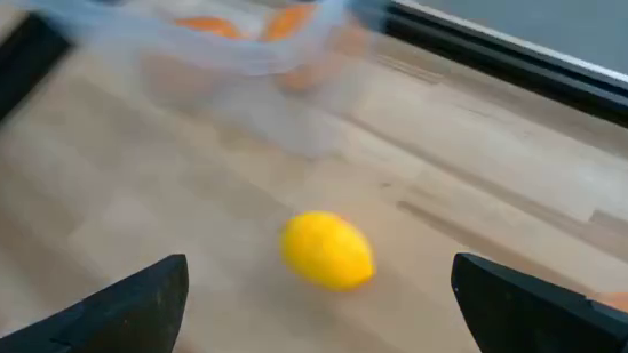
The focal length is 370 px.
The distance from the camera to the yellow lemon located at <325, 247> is 9.7 inches.
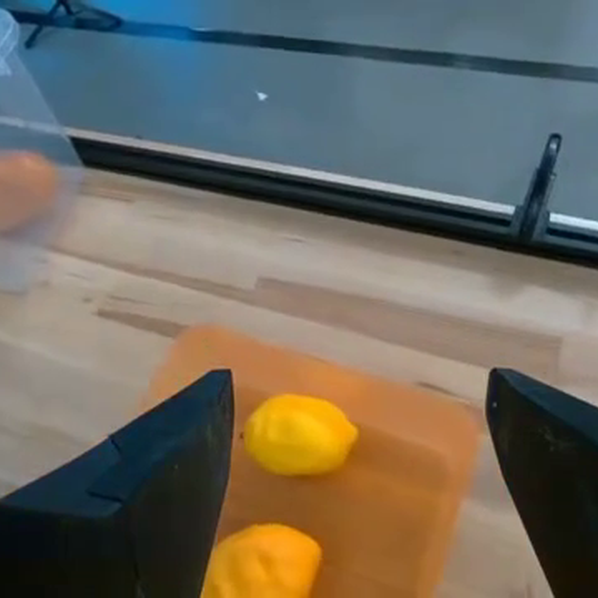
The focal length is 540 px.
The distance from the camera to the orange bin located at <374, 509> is 13.0 inches.
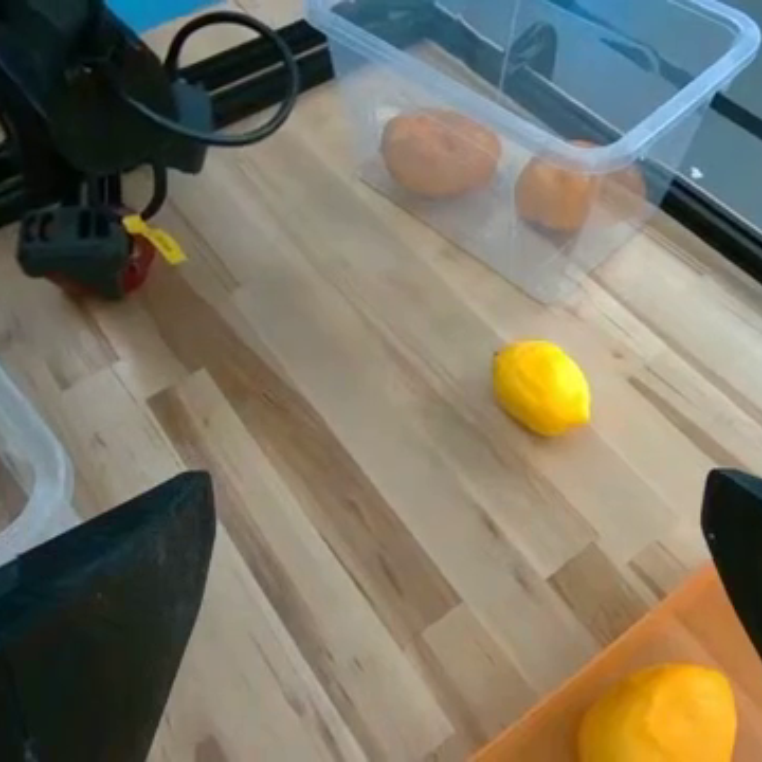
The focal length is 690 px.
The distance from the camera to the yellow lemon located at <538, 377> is 16.4 inches.
